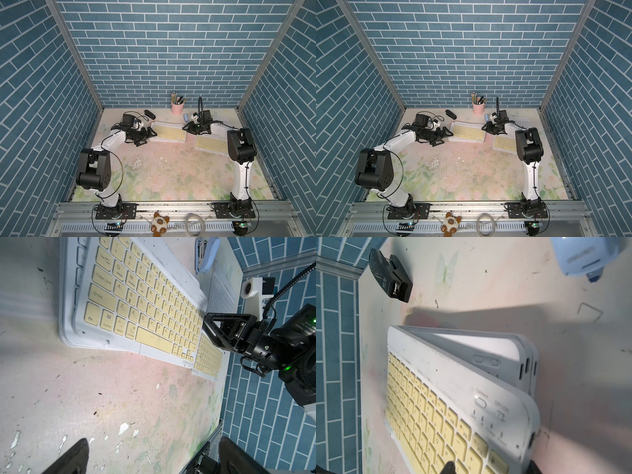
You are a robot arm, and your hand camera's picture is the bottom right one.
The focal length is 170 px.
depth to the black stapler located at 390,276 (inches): 10
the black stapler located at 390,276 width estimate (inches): 2
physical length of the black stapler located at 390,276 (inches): 4
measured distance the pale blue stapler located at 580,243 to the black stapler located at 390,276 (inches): 10
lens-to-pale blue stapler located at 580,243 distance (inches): 3
